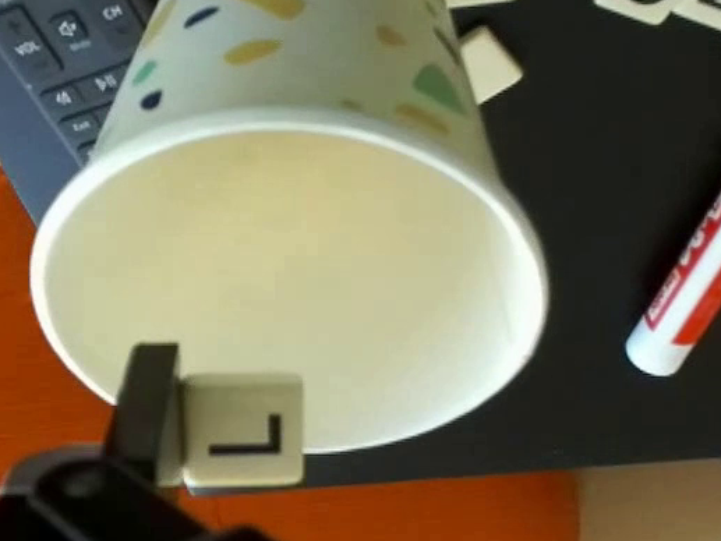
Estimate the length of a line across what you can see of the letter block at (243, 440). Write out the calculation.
Physical size ≈ 1.7 cm
Endpoints: (243, 374), (243, 488)
Apparent size = 488 − 374 = 114 px
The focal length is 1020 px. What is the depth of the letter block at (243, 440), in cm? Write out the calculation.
Distance from the camera = focal length × physical size ÷ apparent size = 1020 × 1.7 ÷ 114 = 15.2 cm
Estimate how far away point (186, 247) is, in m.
0.199
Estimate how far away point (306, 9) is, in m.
0.171
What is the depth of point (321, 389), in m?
0.200
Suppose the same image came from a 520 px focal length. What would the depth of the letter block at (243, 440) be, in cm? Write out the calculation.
Distance from the camera = focal length × physical size ÷ apparent size = 520 × 1.7 ÷ 114 = 7.8 cm
